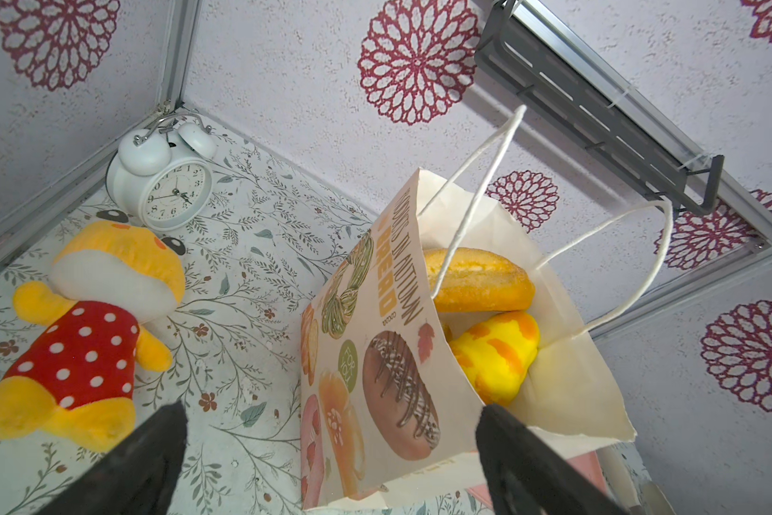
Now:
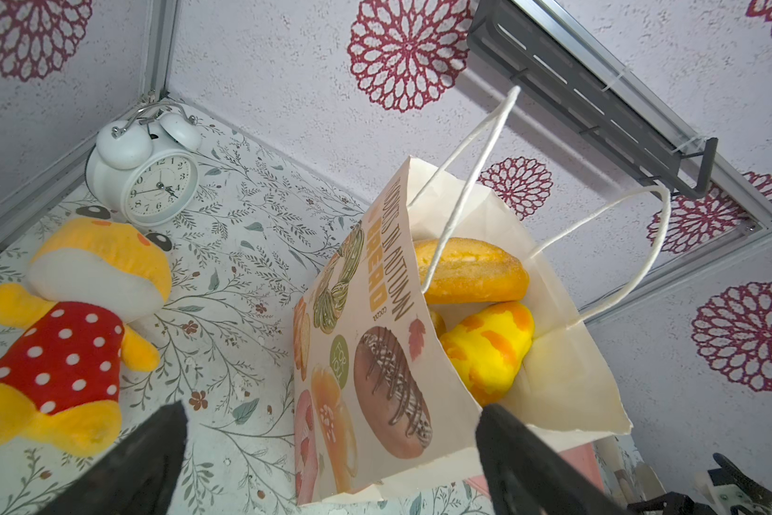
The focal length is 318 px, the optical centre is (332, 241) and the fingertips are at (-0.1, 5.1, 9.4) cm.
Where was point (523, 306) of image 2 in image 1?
[529, 316]
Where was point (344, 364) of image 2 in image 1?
[353, 368]
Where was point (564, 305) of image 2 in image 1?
[569, 316]
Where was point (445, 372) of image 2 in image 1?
[454, 375]
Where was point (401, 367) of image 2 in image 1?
[409, 370]
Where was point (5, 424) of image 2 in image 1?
[28, 415]
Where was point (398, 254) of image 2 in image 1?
[408, 261]
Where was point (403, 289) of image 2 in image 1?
[413, 295]
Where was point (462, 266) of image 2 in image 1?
[469, 275]
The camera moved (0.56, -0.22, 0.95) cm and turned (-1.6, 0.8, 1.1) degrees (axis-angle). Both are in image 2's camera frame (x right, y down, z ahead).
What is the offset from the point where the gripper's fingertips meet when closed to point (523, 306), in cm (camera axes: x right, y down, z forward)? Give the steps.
In image 1: (529, 316)
Lens distortion: small
Corrected for the turn = (529, 316) rotated by (1.6, -0.8, -1.1) degrees = (523, 302)
Disparity in y = 302 − 306 = -4 px, too small to triangulate
Depth by eye ≈ 26.2 cm
Right of the camera ≈ 15.9 cm
Down from the camera ≈ 5.1 cm
From the fingertips = (right, down, depth) − fingertips = (15.9, 5.1, 26.2) − (-0.1, 5.1, 9.4) = (16.0, 0.0, 16.8) cm
Would closing now pinch that exact spot? no
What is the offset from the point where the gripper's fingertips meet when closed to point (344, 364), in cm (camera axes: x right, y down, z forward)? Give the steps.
In image 1: (353, 368)
Lens distortion: small
Corrected for the turn = (353, 368) rotated by (1.6, -0.8, -1.1) degrees = (351, 357)
Disparity in x = 351 − 344 = 7 px, too small to triangulate
Depth by eye ≈ 25.0 cm
Right of the camera ≈ 1.0 cm
Down from the camera ≈ 9.1 cm
From the fingertips = (right, down, depth) − fingertips = (1.0, 9.1, 25.0) − (-0.1, 5.1, 9.4) = (1.1, 4.0, 15.6) cm
Would closing now pinch that exact spot? no
